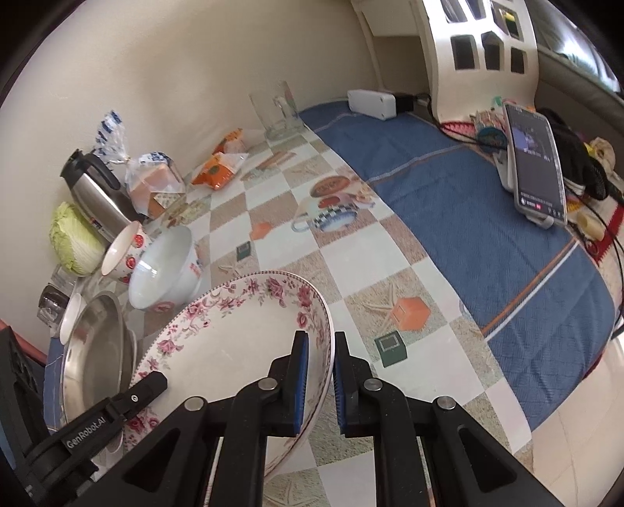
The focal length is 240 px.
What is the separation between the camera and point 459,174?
0.239m

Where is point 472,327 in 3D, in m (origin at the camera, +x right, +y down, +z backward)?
(0.119, 0.040, -0.152)

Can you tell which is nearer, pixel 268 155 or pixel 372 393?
pixel 372 393

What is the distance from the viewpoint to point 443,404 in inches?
2.44

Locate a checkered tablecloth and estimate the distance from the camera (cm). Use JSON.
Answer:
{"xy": [351, 249], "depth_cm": 22.5}

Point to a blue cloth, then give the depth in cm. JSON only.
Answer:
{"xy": [448, 194], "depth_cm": 22.7}

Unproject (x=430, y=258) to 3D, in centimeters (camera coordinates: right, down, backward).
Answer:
(10.1, -1.4, -19.5)

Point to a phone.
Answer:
[534,164]

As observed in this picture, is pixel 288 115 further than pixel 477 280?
Yes

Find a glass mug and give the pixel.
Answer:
(277, 113)

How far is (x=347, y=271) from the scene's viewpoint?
0.703 ft

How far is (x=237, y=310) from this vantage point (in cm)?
19.5

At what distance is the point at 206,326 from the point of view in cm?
19.6

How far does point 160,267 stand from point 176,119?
0.412 metres

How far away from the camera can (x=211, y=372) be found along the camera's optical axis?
0.540 ft

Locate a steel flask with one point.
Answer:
[97, 194]

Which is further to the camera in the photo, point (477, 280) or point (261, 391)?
point (477, 280)

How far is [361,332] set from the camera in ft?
0.594

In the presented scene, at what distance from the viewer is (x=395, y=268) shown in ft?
0.658

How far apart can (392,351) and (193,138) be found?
61.3 cm

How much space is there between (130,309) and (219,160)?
29.8 centimetres

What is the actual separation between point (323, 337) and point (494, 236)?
0.193 meters
